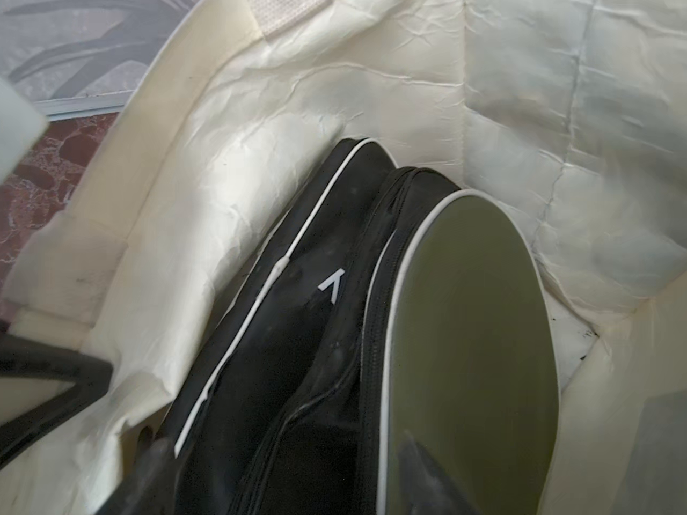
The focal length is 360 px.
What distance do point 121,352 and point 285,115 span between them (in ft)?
0.475

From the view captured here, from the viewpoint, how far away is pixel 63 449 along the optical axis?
133 mm

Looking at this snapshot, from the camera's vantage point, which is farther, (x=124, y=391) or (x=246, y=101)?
(x=246, y=101)

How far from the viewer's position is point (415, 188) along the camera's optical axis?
23.3cm

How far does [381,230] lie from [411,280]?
0.040 m

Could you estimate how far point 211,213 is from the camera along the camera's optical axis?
6.79 inches

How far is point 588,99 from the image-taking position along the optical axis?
0.176 metres

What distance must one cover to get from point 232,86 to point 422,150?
0.143 meters

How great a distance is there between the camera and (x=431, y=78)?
0.703 ft

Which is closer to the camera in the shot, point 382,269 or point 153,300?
point 153,300

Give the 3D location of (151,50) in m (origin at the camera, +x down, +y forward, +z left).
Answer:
(-0.222, 0.380, 0.221)

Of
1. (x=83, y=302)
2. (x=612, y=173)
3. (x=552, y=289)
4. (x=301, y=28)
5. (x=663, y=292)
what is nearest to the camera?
(x=83, y=302)

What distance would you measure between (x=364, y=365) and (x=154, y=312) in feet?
0.320

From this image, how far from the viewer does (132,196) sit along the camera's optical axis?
15.1 cm

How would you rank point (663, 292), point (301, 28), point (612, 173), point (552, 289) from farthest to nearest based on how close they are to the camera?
point (552, 289) > point (663, 292) > point (612, 173) > point (301, 28)

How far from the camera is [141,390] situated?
0.473ft

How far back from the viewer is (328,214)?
0.220m

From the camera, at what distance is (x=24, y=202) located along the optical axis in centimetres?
26.0

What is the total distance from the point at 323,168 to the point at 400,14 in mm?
87

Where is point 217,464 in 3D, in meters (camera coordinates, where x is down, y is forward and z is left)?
(0.082, 0.149, 0.054)

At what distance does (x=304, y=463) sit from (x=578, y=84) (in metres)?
0.195

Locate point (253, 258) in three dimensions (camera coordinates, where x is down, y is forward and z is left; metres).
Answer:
(0.000, 0.199, 0.052)

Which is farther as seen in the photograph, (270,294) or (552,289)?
(552,289)
